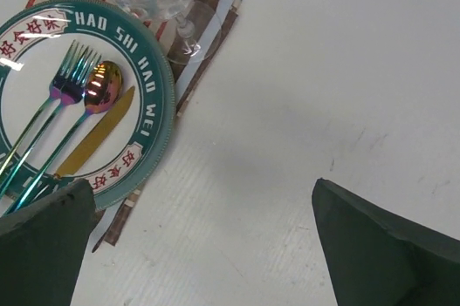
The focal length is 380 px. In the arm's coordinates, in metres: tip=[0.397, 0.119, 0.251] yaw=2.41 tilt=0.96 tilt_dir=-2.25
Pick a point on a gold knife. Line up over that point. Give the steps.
Gold knife: pixel (98, 133)
Going straight down, the gripper lands at: (225, 177)
Gap right in the picture ≈ -0.124 m
Gap up in the picture ≈ 0.044 m
Picture right, in the arm's axes = (cos(yaw), sin(yaw)) = (cos(2.41), sin(2.41)) = (-0.744, 0.668)
Picture up, in the arm's axes = (-sin(yaw), cos(yaw)) = (-0.668, -0.744)
Move = gap right × picture right + gap up × picture up = -0.124 × (-0.744, 0.668) + 0.044 × (-0.668, -0.744) = (0.063, -0.116) m
New position = tip + move = (0.397, 0.119) + (0.063, -0.116) = (0.460, 0.003) m
Length of the move = √(0.063² + (-0.116)²) = 0.132 m
Lined up before the move (within 0.02 m)? 0.132 ≥ 0.02, so no
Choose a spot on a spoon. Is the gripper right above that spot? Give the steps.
Spoon: pixel (102, 85)
Going straight down, the gripper lands at: (225, 177)
Gap right in the picture ≈ -0.115 m
Gap up in the picture ≈ 0.089 m
Picture right, in the arm's axes = (cos(yaw), sin(yaw)) = (cos(2.41), sin(2.41)) = (-0.744, 0.668)
Picture up, in the arm's axes = (-sin(yaw), cos(yaw)) = (-0.668, -0.744)
Move = gap right × picture right + gap up × picture up = -0.115 × (-0.744, 0.668) + 0.089 × (-0.668, -0.744) = (0.026, -0.143) m
New position = tip + move = (0.397, 0.119) + (0.026, -0.143) = (0.423, -0.024) m
Length of the move = √(0.026² + (-0.143)²) = 0.145 m
Lined up (within 0.02 m)? 0.145 ≥ 0.02, so no
